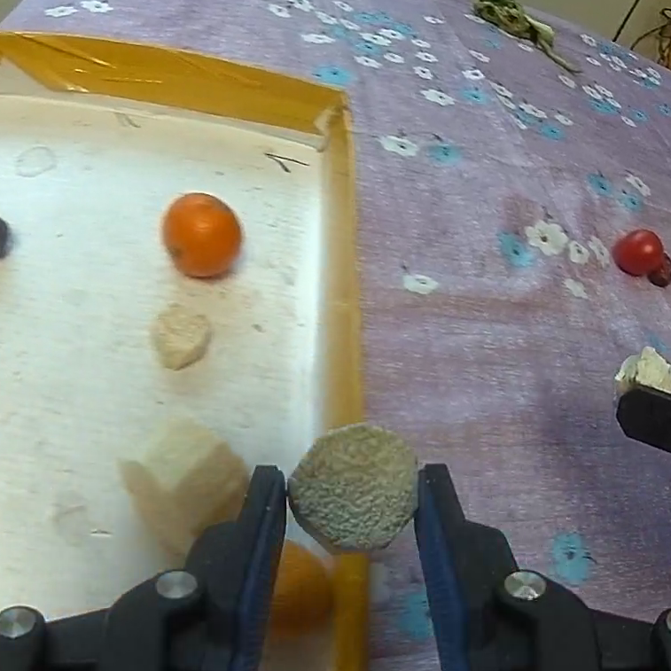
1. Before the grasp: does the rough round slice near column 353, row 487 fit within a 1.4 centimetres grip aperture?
No
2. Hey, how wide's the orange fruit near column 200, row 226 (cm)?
3.2 centimetres
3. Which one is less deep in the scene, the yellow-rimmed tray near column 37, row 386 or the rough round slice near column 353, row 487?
The rough round slice
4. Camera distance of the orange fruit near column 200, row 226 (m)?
0.205 metres
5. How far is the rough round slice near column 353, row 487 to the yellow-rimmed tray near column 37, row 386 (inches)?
5.1 inches
